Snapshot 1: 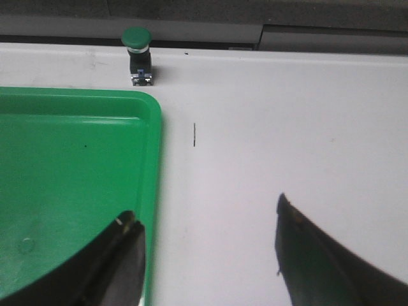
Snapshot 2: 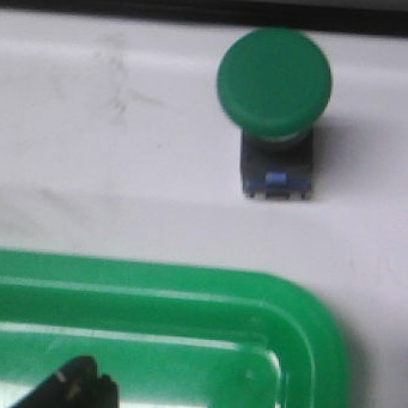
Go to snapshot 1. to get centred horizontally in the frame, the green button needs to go right.
